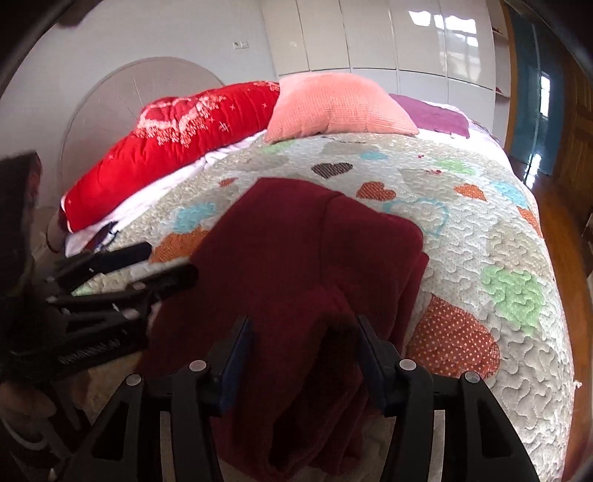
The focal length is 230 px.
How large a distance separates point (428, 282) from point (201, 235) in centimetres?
29.9

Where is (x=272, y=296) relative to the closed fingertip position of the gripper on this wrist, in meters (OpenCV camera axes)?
(-0.018, -0.014, 0.016)

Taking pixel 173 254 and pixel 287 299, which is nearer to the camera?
pixel 287 299

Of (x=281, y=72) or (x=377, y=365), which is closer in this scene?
(x=377, y=365)

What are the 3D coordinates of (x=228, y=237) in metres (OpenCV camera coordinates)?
(-0.063, -0.022, 0.200)

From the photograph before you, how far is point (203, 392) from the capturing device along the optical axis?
6.3cm

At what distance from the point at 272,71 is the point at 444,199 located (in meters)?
2.492

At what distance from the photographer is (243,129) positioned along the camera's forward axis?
644 mm

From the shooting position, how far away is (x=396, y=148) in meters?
0.445

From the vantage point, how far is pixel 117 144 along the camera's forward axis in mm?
471

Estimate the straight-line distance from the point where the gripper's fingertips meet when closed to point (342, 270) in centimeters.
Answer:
4.5

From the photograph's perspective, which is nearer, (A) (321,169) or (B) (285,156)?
(A) (321,169)

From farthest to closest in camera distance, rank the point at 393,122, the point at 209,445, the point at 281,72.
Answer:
the point at 281,72, the point at 393,122, the point at 209,445

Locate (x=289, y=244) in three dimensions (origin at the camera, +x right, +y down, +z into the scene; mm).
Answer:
(-6, -12, 176)

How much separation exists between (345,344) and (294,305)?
3.8 centimetres

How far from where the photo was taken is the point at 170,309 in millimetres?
163

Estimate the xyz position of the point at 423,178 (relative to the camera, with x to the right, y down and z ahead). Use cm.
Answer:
(22.0, -14.5, 33.9)

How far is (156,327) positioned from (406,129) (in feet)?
2.124

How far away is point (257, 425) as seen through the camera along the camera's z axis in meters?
0.088

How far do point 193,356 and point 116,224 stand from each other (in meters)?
0.516

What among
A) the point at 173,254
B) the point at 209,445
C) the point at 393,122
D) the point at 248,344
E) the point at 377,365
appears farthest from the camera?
the point at 393,122

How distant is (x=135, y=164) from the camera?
0.464 meters

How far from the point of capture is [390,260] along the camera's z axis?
14.8 centimetres

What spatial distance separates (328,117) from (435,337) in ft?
1.809

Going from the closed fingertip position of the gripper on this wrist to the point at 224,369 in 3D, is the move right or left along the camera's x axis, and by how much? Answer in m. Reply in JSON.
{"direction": "left", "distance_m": 0.027}

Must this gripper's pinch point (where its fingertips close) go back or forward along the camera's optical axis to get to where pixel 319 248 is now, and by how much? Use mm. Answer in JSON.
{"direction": "forward", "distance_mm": 37}

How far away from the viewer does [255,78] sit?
5.524ft
